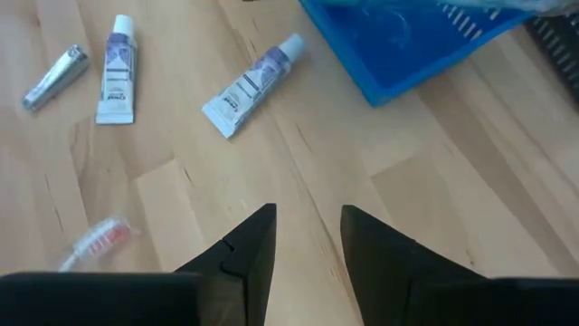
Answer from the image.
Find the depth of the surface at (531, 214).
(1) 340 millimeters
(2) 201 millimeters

2

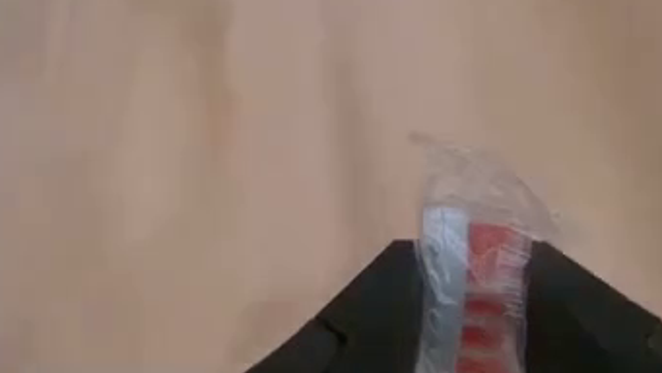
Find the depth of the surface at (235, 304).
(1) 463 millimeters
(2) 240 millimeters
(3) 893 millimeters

2

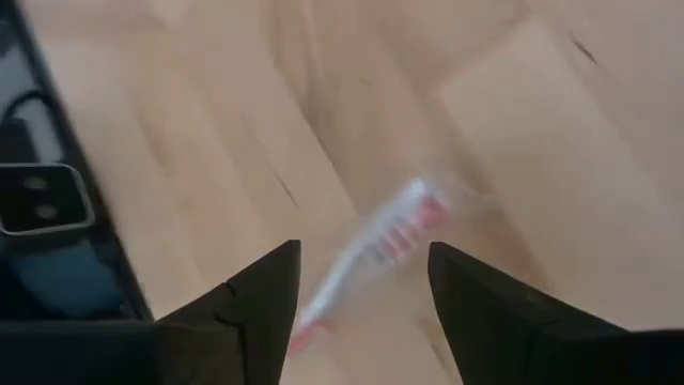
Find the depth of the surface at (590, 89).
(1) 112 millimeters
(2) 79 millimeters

1

